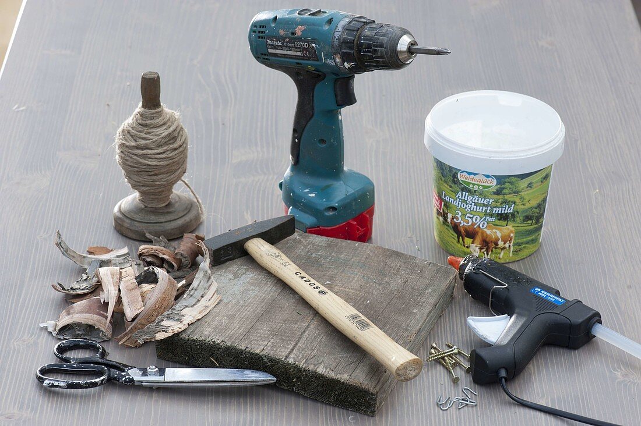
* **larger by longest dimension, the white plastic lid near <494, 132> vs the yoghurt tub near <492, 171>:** the yoghurt tub
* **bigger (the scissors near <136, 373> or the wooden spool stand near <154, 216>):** the scissors
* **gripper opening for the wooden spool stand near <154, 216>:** 8.2 centimetres
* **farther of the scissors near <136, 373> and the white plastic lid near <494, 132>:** the white plastic lid
